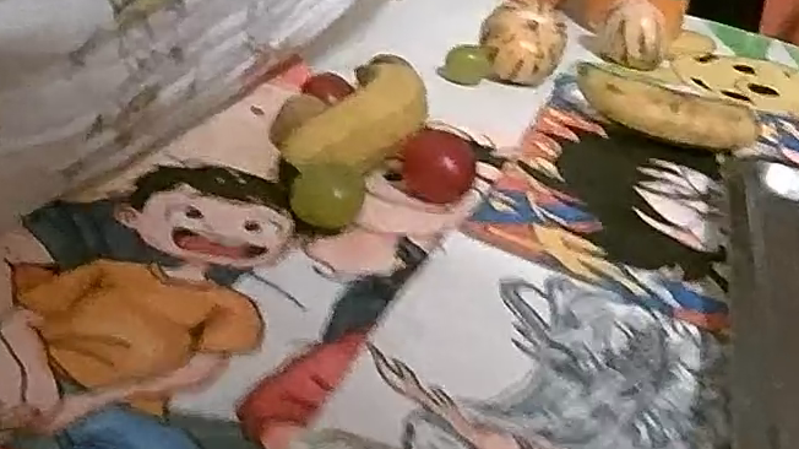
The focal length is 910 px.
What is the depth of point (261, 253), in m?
0.325
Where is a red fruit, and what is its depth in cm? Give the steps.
Pixel: (436, 161)
Edge pixels: (398, 156), (474, 175)
Apparent span = √((474 − 398)² + (175 − 156)²) = 78 px
Physical span ≈ 3.2 cm
Depth = focal length × physical span / apparent span = 910 × 3.2 / 78 = 37.3 cm
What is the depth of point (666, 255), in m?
0.365
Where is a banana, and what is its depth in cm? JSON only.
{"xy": [628, 101], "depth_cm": 46.8}
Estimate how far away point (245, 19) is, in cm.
36.1
